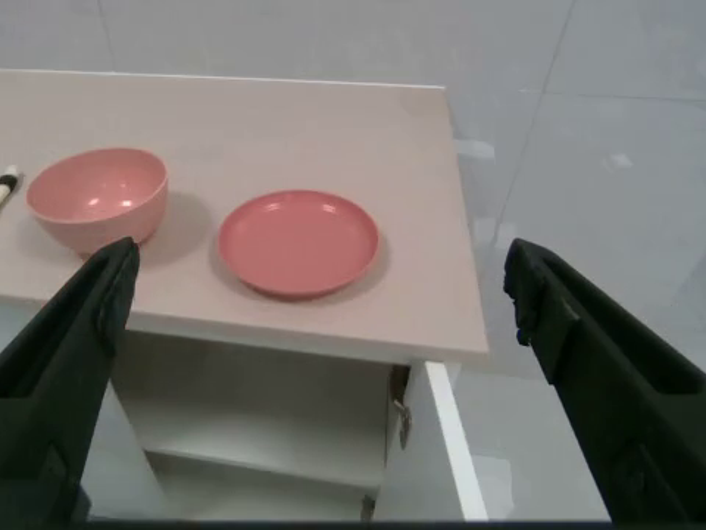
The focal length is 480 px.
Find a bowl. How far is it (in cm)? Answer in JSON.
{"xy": [96, 196], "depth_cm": 55.8}
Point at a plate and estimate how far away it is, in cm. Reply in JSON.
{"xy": [299, 236], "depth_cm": 53.0}
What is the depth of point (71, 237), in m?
0.453
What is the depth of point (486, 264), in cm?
111.1
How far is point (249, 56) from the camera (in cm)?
84.6
